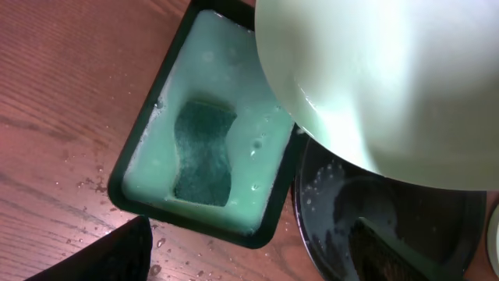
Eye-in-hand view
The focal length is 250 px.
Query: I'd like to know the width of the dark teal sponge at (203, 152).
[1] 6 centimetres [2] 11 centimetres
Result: [1]
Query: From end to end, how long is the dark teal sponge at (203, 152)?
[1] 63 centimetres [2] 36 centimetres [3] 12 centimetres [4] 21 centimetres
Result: [3]
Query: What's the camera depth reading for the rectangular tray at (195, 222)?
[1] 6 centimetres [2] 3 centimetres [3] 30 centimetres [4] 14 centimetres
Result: [3]
